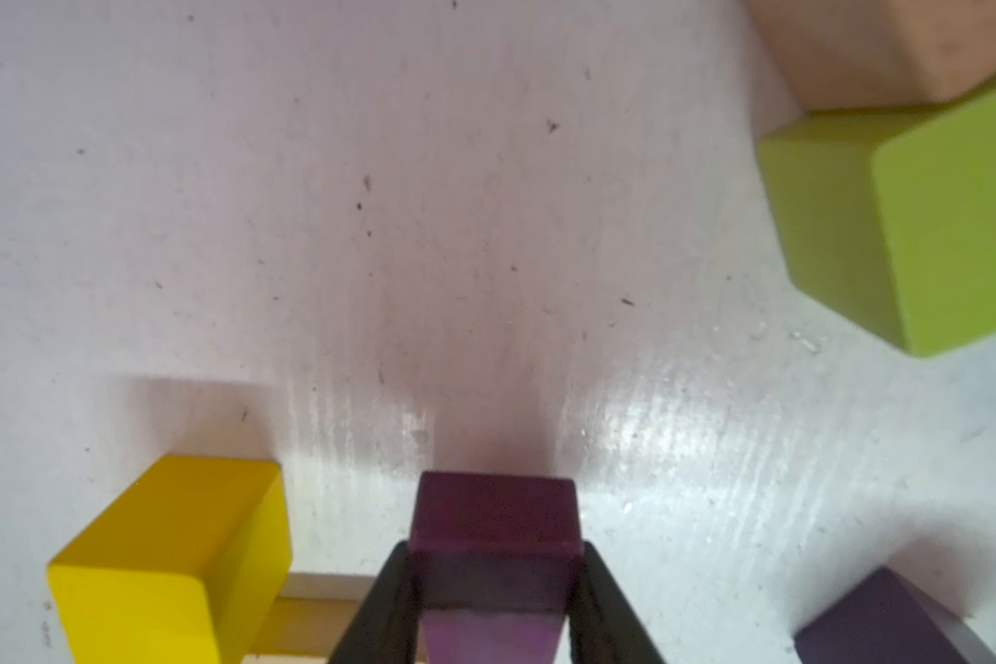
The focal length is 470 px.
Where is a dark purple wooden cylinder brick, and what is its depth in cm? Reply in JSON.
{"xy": [496, 537], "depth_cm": 8.3}
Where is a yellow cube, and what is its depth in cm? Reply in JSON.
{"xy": [168, 578], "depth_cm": 8.3}
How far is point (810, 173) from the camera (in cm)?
7.0
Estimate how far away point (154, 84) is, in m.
0.085
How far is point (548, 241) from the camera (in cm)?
9.1
